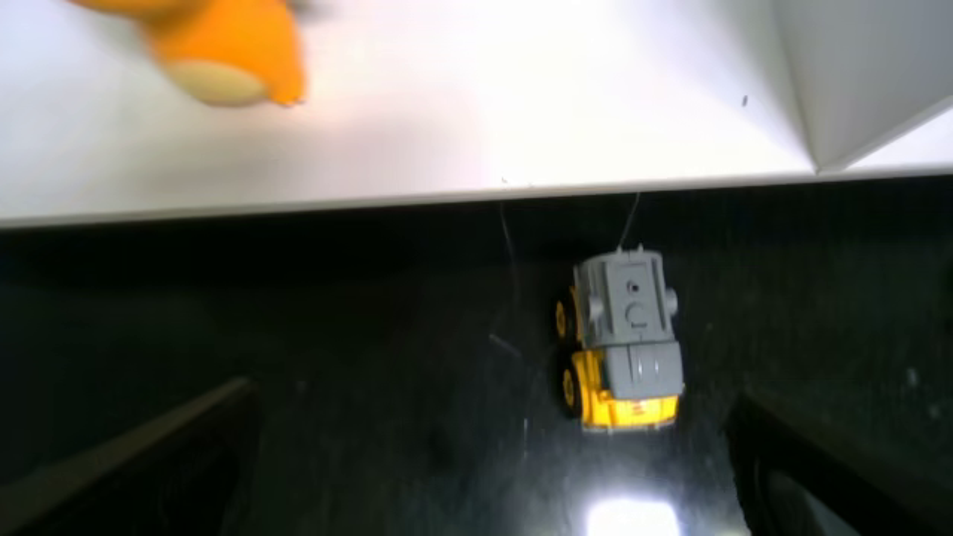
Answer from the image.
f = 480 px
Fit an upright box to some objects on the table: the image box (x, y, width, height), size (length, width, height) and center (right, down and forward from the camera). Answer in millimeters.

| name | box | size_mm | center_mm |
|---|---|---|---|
| yellow gray toy truck | [555, 247, 128, 185] | [92, 50, 70] | [78, 44, 280] |

